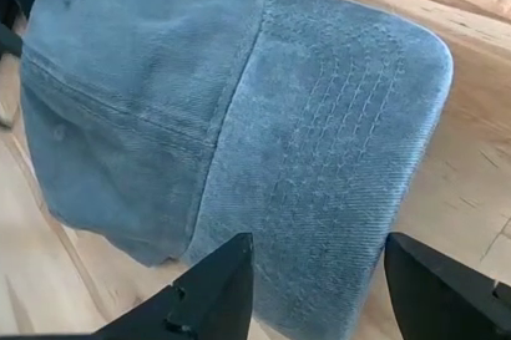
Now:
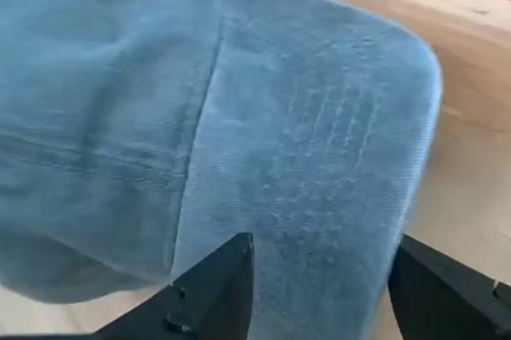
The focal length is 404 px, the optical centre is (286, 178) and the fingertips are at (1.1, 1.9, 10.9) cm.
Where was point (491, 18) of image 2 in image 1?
[469, 29]
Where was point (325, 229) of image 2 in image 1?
[334, 194]
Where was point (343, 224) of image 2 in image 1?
[350, 189]
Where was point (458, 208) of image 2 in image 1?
[432, 178]
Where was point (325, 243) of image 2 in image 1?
[333, 206]
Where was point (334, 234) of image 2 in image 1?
[341, 198]
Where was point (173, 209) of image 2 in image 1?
[200, 175]
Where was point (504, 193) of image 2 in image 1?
[469, 168]
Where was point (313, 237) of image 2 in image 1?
[323, 199]
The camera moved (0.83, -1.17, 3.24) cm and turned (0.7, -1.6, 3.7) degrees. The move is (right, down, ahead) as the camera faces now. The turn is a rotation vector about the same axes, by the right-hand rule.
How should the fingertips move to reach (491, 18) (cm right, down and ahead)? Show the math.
In image 1: (469, 29)
Lens distortion: small
Corrected for the turn = (469, 29) rotated by (-0.7, 1.6, -3.7) degrees = (472, 21)
Shift in x = 472 − 491 = -19 px
Pixels from centre = 472 − 286 = 186 px
Depth = (focal length × move right − pixels from centre × move ahead) ÷ shift = (404 × 0.83 − 186 × 3.24) ÷ (-19) = (335.32 − 602.64) ÷ (-19) = -267.32 ÷ (-19) = 14.1 cm
Right of the camera = (x − centre x) × depth ÷ focal length = (491 − 286) × 14.1 ÷ 404 = 7.2 cm
Down from the camera = (y − centre y) × depth ÷ focal length = (18 − 178) × 14.1 ÷ 404 = -5.6 cm
Offset = (right, down, depth) − fingertips = (7.2, -5.6, 14.1) − (1.1, 1.9, 10.9) = (6.1, -7.5, 3.2) cm
Between the fingers? no
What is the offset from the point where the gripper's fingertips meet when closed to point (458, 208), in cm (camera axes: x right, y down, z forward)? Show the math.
In image 1: (432, 178)
Lens distortion: small
Corrected for the turn = (432, 178) rotated by (-0.7, 1.6, -3.7) degrees = (445, 173)
Shift in y = 173 − 208 = -35 px
Pixels from centre = 173 − 178 = -5 px
Depth = (focal length × move down − pixels from centre × move ahead) ÷ shift = (404 × (-1.17) − (-5) × 3.24) ÷ (-35) = (-472.68 − (-16.2)) ÷ (-35) = -456.48 ÷ (-35) = 13.0 cm
Right of the camera = (x − centre x) × depth ÷ focal length = (458 − 286) × 13.0 ÷ 404 = 5.5 cm
Down from the camera = (y − centre y) × depth ÷ focal length = (208 − 178) × 13.0 ÷ 404 = 1.0 cm
Offset = (right, down, depth) − fingertips = (5.5, 1.0, 13.0) − (1.1, 1.9, 10.9) = (4.4, -0.9, 2.1) cm
Between the fingers? no
